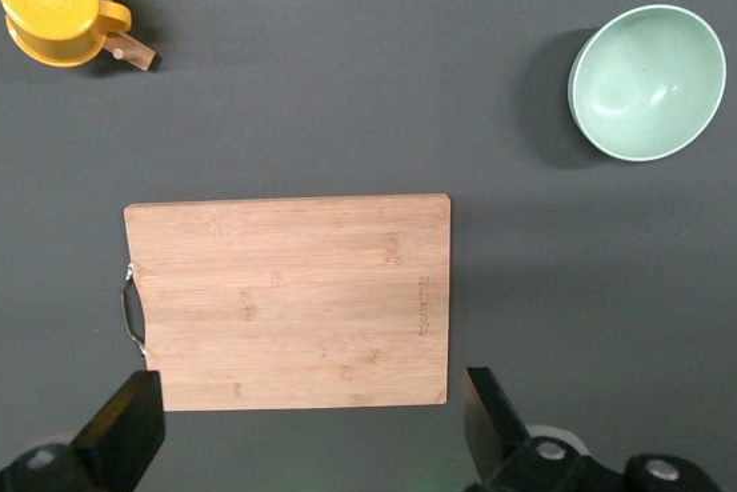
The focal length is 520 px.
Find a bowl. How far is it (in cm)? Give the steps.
Pixel: (647, 80)
Endpoints: (597, 31), (699, 133)
Span in the image = sqrt((699 - 597)**2 + (133 - 31)**2) = 144 px
Physical span ~ 13.1 cm
Depth = focal length * physical span / span in the image = 520 * 13.1 / 144 = 47.3 cm
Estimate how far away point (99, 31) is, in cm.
43.0
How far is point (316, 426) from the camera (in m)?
0.60
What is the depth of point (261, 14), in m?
0.49
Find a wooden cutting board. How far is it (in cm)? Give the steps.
Pixel: (283, 302)
Endpoints: (143, 307), (448, 298)
Span in the image = sqrt((448 - 143)**2 + (307 - 298)**2) = 305 px
Physical span ~ 32.4 cm
Depth = focal length * physical span / span in the image = 520 * 32.4 / 305 = 55.2 cm
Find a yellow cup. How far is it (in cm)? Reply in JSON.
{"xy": [60, 20], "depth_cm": 39.1}
